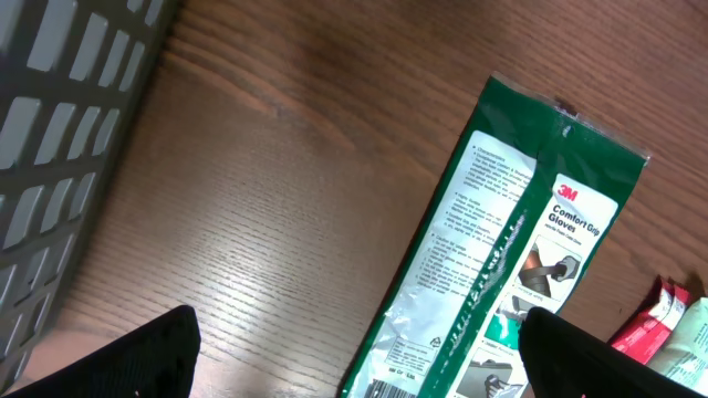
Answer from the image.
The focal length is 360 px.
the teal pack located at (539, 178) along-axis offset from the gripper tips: 0.17 m
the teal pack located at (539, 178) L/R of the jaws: right
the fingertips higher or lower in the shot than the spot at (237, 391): higher
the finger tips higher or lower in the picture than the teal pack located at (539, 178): lower
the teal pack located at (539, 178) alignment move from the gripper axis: 0.13 m to the right; 0.03 m down
